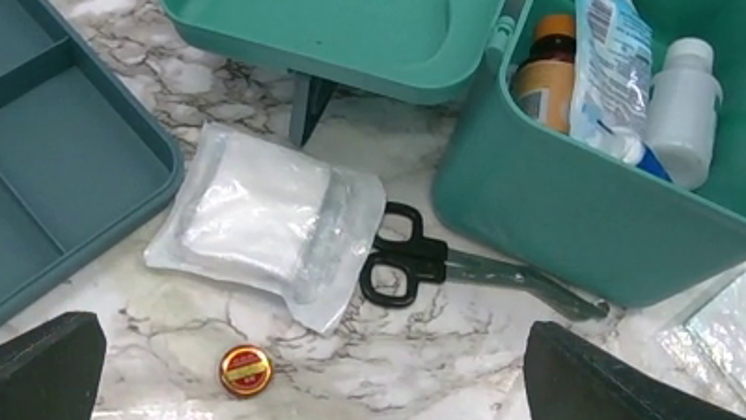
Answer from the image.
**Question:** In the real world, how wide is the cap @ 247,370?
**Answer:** Approx. 1.0 in

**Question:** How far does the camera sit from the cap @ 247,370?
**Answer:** Approx. 14.3 in

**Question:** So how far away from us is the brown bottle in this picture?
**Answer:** Approx. 15.9 in

